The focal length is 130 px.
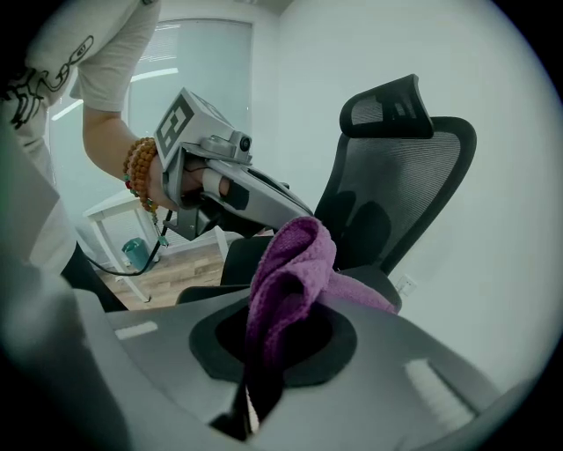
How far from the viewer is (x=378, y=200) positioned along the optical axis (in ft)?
1.090

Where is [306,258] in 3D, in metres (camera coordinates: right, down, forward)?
(0.017, 0.024, 0.083)

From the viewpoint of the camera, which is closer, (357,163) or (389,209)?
(389,209)

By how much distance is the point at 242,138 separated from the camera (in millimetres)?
134

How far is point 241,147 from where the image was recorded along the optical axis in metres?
0.139

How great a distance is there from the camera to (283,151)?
47.12 inches

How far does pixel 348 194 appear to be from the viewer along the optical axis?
43.8cm

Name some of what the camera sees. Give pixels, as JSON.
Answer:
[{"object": "mesh backrest", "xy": [397, 185]}, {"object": "cloth", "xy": [295, 273]}]

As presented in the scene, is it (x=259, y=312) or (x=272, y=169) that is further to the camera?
(x=272, y=169)

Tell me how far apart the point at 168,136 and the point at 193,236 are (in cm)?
11.0

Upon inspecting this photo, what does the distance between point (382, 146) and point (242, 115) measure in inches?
48.05

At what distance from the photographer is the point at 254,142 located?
117.3cm

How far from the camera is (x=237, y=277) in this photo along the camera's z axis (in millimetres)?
485

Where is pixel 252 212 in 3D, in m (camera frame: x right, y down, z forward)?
(-0.023, -0.007, 0.107)

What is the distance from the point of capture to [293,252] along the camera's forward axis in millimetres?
90

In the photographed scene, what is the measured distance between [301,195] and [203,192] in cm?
104.3

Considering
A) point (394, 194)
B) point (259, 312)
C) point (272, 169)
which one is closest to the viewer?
point (259, 312)

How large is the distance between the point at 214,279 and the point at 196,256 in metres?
0.388
